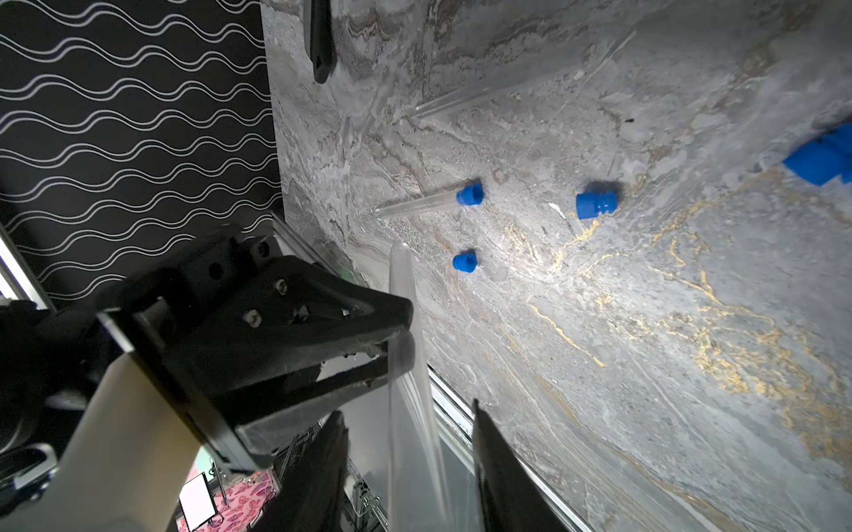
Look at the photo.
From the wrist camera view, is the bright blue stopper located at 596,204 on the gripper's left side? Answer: No.
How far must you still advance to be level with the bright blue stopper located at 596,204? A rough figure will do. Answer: Approximately 12 centimetres.
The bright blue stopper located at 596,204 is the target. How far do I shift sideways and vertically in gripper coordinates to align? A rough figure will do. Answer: Right 11 centimetres; up 4 centimetres.
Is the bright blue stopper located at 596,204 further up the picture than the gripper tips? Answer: Yes.
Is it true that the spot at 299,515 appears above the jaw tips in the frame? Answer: No.
